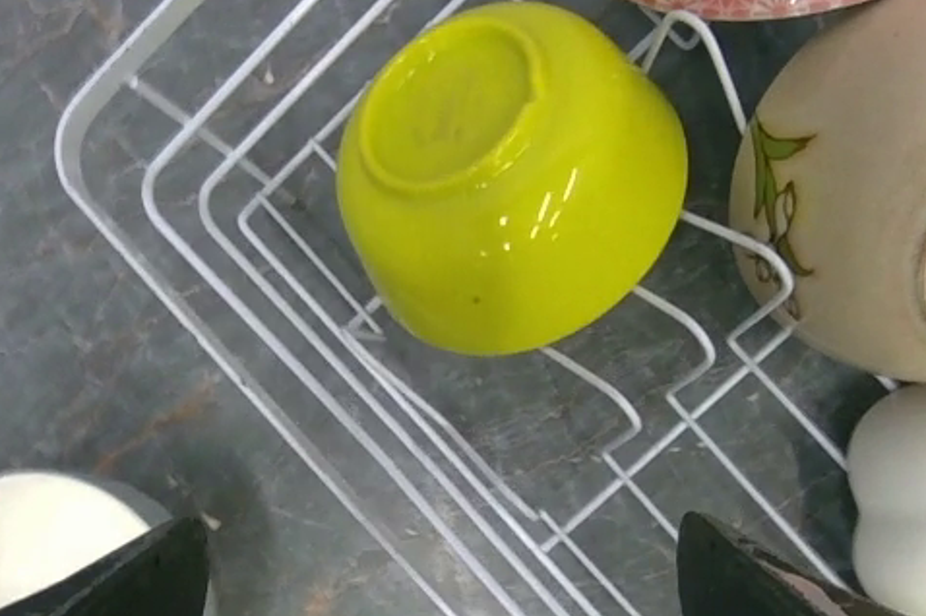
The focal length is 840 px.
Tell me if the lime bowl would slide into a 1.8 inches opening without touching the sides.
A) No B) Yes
A

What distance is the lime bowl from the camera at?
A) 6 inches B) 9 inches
B

